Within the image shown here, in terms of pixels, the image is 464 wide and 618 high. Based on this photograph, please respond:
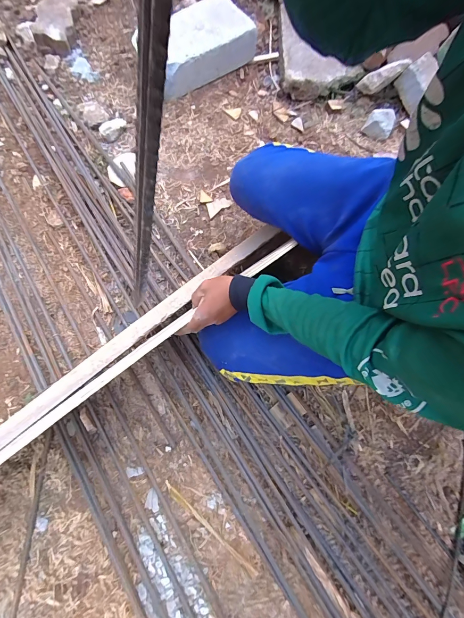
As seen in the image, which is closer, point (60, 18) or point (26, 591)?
point (26, 591)

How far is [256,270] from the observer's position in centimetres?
57.3

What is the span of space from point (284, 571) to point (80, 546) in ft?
1.300

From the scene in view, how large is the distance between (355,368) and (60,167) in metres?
0.953

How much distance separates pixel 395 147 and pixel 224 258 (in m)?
0.705

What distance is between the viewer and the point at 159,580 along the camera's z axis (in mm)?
564

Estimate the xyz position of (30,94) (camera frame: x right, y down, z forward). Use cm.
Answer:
(-62.1, -65.8, 94.4)

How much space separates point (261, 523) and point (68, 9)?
5.020ft

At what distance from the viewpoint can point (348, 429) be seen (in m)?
0.691

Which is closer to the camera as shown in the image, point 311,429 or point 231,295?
point 231,295

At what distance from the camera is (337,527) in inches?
24.27

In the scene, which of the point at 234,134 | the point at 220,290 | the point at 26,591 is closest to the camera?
the point at 220,290

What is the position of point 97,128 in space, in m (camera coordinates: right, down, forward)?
(-0.396, -0.531, 0.903)

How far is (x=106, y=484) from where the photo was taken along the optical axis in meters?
0.619

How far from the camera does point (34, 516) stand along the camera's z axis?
0.598m

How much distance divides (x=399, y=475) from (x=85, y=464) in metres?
0.669

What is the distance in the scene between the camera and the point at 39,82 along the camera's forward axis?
0.945 metres

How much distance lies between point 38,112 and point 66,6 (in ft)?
1.239

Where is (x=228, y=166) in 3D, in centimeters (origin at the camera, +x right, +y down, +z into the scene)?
(-1.0, -42.0, 90.5)

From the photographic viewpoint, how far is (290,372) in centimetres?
53.6

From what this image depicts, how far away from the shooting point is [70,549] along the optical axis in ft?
1.932

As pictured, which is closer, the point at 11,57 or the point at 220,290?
the point at 220,290

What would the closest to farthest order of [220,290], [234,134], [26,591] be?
[220,290] → [26,591] → [234,134]
